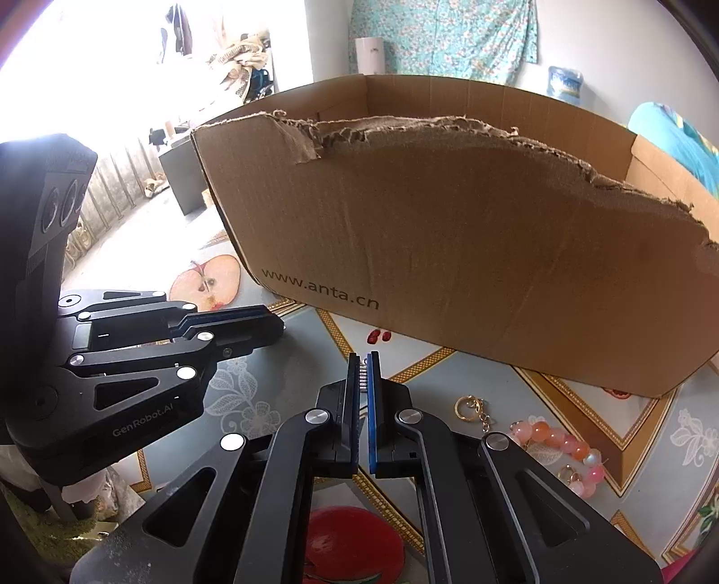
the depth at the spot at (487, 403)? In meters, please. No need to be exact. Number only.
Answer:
0.12
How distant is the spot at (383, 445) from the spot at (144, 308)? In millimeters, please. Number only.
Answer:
132
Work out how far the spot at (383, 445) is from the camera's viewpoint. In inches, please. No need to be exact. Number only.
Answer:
3
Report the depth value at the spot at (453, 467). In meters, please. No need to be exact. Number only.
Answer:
0.06
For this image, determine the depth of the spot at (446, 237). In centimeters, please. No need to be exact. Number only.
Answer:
9
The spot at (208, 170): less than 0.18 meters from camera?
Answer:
Yes.
